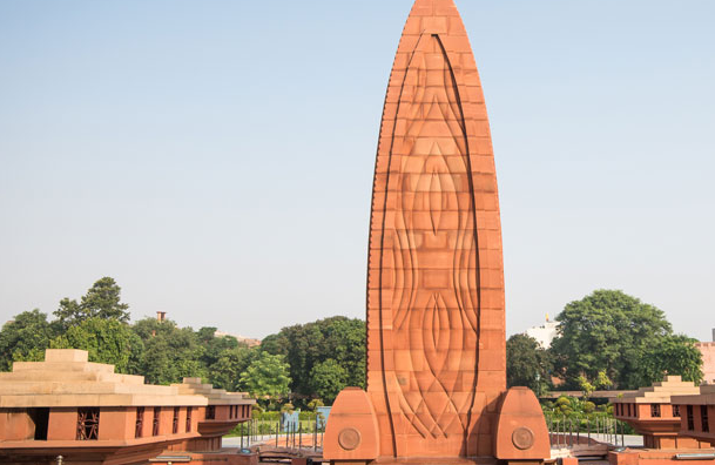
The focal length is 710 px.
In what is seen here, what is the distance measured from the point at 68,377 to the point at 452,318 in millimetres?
9929

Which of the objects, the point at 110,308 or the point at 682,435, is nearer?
the point at 682,435

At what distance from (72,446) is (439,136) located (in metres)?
12.5

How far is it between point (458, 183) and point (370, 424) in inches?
277

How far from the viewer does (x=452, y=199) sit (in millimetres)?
19736

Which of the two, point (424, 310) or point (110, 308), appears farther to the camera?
point (110, 308)

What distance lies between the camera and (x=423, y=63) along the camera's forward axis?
819 inches

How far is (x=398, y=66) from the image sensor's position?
20.9 metres

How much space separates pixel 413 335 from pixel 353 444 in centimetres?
340

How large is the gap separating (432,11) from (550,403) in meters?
51.7

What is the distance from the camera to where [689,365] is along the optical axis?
5587cm

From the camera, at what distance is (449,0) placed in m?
21.4

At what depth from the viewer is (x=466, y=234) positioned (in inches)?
768

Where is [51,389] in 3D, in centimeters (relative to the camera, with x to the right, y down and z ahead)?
(-509, 264, 1237)

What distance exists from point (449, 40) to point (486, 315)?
323 inches

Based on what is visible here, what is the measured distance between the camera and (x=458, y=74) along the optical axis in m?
20.5

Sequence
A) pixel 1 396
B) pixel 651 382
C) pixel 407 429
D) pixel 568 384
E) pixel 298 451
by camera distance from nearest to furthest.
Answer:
pixel 1 396 < pixel 407 429 < pixel 298 451 < pixel 651 382 < pixel 568 384

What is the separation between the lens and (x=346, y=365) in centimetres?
6773

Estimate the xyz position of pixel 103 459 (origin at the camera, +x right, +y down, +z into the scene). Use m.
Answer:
(-4.19, 3.80, 12.17)

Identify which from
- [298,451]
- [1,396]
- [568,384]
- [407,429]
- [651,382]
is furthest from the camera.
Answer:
[568,384]

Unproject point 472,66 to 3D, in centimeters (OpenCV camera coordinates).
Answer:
(340, -486, 2062)

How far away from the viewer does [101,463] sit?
481 inches

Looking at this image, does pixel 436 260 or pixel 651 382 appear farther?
pixel 651 382
